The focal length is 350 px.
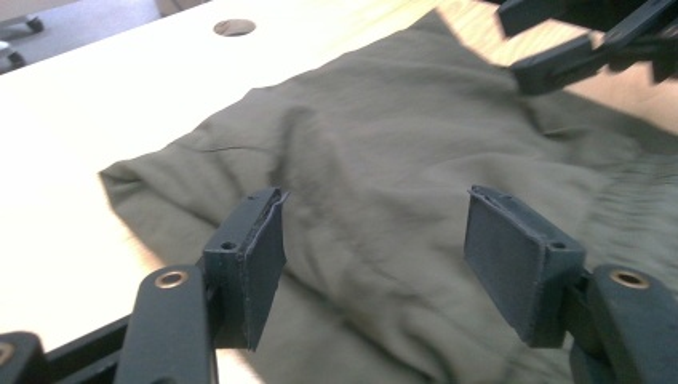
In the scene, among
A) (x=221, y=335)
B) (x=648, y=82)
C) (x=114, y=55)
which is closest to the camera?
(x=221, y=335)

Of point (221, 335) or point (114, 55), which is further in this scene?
point (114, 55)

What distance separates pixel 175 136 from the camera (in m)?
0.264

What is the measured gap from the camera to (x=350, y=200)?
0.623ft

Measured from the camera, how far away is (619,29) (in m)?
0.184

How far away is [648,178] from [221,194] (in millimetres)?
265

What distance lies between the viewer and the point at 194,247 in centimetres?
18.8

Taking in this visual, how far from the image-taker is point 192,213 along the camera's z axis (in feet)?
0.654

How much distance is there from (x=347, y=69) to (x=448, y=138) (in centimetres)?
10.3

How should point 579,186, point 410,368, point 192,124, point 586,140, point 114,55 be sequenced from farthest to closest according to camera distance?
point 114,55, point 192,124, point 586,140, point 579,186, point 410,368

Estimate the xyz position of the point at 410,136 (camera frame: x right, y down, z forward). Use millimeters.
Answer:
(48, -38, 236)

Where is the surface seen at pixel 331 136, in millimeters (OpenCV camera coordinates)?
(-5, -34, 216)

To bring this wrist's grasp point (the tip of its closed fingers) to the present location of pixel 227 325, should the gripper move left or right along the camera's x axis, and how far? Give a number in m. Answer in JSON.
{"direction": "left", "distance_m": 0.033}

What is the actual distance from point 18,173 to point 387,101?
26.5 cm

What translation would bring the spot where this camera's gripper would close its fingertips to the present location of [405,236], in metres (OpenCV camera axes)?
(0.024, 0.015, 0.064)

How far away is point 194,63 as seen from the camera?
13.28 inches

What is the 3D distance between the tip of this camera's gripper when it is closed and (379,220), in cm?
7.0

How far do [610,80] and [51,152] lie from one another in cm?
47.1

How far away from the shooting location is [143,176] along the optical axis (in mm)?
209

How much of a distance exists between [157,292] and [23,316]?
17.2 centimetres

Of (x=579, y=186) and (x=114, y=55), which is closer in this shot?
(x=579, y=186)

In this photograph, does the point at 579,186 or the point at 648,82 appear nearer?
the point at 579,186

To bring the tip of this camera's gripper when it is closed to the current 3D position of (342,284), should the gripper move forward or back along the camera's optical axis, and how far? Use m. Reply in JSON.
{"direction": "forward", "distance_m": 0.053}

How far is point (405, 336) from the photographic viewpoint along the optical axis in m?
0.153

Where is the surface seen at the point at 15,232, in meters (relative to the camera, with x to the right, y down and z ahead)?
(-0.194, 0.024, 0.205)

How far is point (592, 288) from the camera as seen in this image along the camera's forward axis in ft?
0.205

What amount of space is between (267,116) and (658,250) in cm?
22.8
